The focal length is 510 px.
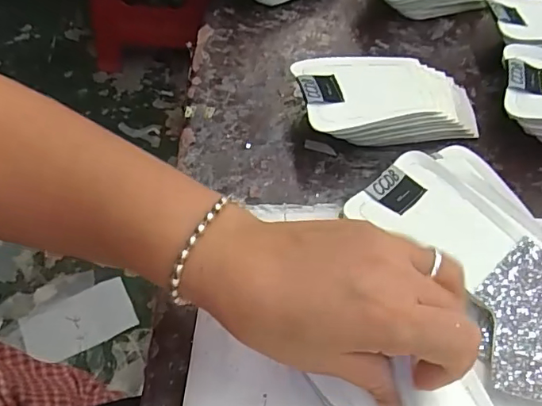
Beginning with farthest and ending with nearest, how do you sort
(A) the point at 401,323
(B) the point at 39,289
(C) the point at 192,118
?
(B) the point at 39,289
(C) the point at 192,118
(A) the point at 401,323

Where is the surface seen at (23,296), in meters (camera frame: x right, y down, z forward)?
(-0.519, 0.197, 1.125)

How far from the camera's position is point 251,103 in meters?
0.456

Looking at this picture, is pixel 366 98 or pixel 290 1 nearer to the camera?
pixel 366 98

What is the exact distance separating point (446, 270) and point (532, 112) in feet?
0.696

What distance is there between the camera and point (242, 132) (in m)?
0.434

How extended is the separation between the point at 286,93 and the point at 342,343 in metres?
0.292

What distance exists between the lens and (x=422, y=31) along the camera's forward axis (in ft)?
1.732

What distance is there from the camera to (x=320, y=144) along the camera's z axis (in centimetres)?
42.7

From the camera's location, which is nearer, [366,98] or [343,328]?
[343,328]

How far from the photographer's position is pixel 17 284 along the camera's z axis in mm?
1147

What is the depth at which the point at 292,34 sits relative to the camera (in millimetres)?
520

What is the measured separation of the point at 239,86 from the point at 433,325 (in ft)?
1.034

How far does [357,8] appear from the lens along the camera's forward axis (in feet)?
1.802

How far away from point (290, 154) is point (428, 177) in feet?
0.391

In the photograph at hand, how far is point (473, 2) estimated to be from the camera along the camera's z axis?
21.05 inches

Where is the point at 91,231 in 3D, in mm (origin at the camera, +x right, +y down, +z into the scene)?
(-88, 14, 260)

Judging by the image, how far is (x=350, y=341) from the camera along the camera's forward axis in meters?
0.219

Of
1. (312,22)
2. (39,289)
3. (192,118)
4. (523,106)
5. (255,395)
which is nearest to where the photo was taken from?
(255,395)

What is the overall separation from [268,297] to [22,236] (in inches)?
5.95

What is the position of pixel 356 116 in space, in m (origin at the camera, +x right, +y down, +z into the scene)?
(0.067, -0.067, 0.392)

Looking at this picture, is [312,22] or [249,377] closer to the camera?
[249,377]

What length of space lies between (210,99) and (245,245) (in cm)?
24.3
